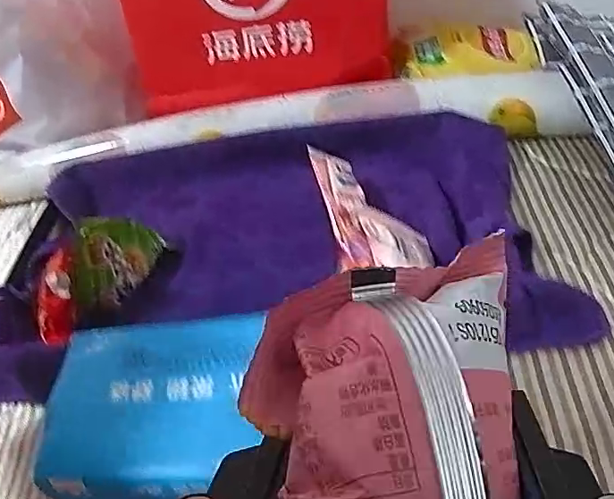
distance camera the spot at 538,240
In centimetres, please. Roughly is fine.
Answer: 35 cm
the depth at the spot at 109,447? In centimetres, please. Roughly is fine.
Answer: 21 cm
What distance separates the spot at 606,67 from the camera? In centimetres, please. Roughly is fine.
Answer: 36 cm
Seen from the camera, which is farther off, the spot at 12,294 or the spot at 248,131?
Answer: The spot at 248,131
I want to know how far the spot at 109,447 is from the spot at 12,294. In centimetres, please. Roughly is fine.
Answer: 18 cm
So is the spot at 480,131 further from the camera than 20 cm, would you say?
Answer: Yes
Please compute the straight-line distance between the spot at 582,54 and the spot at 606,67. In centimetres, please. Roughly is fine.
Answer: 2 cm
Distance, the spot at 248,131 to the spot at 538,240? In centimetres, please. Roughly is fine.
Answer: 24 cm
